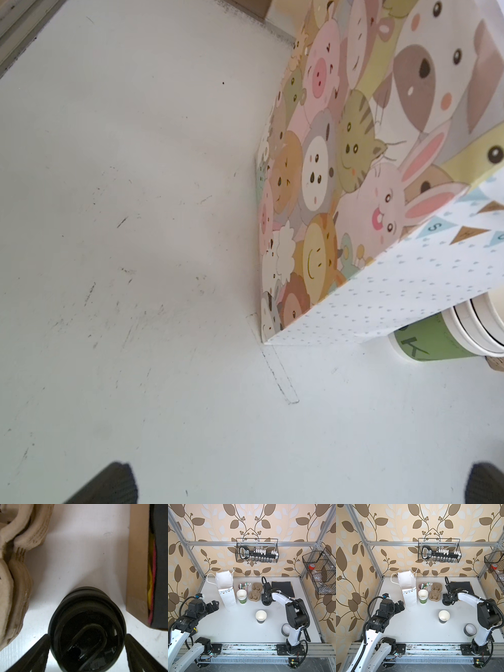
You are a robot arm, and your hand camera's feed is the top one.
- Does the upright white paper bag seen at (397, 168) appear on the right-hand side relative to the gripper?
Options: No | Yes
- Yes
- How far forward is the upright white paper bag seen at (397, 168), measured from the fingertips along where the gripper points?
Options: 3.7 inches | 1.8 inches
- 3.7 inches
